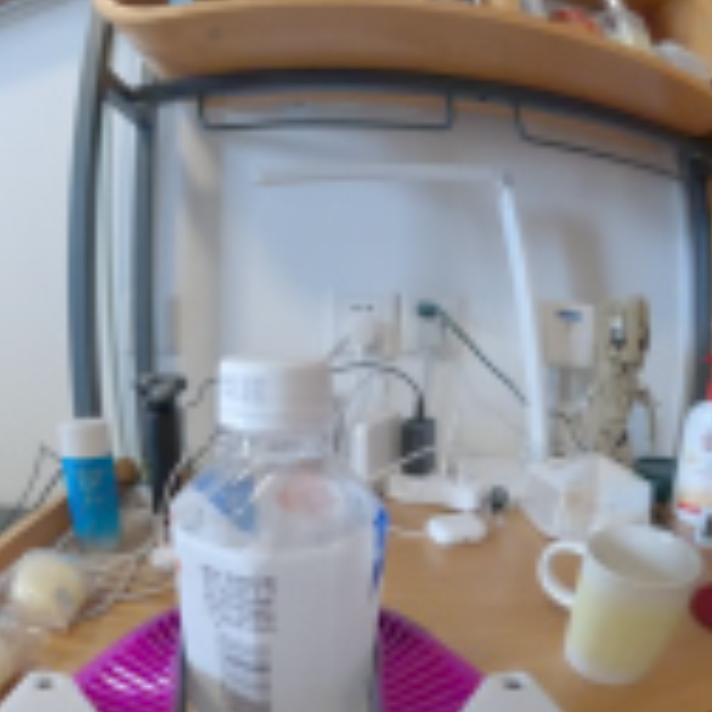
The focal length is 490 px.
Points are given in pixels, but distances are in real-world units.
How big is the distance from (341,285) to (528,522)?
1.203ft

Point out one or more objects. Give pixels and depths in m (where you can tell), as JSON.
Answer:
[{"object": "white cap", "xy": [279, 392], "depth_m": 0.097}, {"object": "cream mug", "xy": [618, 607], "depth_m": 0.227}, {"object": "clear plastic water bottle", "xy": [279, 618]}, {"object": "wooden desk", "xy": [488, 630], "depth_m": 0.303}]

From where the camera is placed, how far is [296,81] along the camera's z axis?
49.5 centimetres

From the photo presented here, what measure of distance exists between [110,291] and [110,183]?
0.159 meters

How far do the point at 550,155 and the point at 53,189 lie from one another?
73.6cm

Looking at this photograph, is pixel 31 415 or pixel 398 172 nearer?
pixel 398 172

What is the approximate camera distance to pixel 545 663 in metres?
0.259

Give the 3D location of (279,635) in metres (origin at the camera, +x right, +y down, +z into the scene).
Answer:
(-0.014, 0.058, 0.090)

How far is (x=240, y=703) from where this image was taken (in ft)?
0.301

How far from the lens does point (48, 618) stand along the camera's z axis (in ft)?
0.802

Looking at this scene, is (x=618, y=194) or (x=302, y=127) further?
(x=618, y=194)

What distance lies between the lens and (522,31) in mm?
383

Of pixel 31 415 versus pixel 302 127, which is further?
pixel 31 415

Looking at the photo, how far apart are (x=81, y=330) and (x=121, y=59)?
1.594 feet

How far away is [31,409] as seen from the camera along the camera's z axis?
2.091ft

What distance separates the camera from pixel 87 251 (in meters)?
0.421

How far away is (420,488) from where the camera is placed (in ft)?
1.778

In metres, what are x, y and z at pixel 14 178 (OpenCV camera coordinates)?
(-0.523, -0.305, 0.609)
